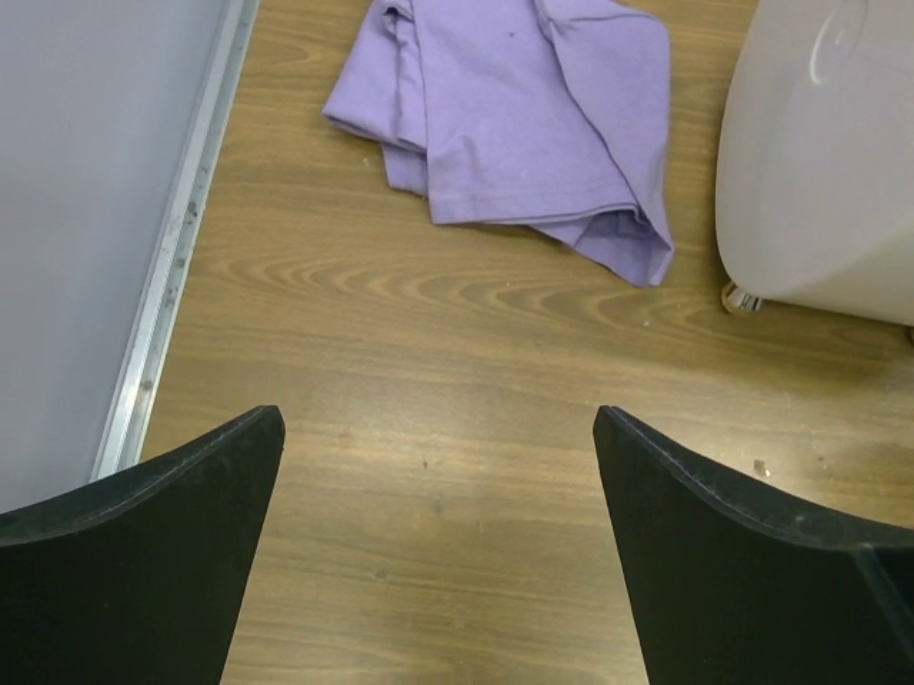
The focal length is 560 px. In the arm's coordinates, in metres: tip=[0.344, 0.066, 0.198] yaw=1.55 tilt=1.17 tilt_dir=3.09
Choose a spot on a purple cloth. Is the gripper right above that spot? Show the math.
Purple cloth: pixel (511, 110)
Where the gripper would land: (432, 472)
Offset right in the image ≈ 0.047 m
Offset up in the image ≈ 0.215 m
Image right, in the arm's axes = (cos(yaw), sin(yaw)) = (cos(1.55), sin(1.55)) = (0.021, 1.000)
Image up, in the arm's axes = (-sin(yaw), cos(yaw)) = (-1.000, 0.021)
Move = offset right × image right + offset up × image up = 0.047 × (0.021, 1.000) + 0.215 × (-1.000, 0.021) = (-0.214, 0.052) m
New position = tip + move = (0.344, 0.066) + (-0.214, 0.052) = (0.130, 0.118) m
Distance to move = √((-0.214)² + 0.052²) = 0.220 m
Lined up (within 0.02 m)? 0.220 ≥ 0.02, so no
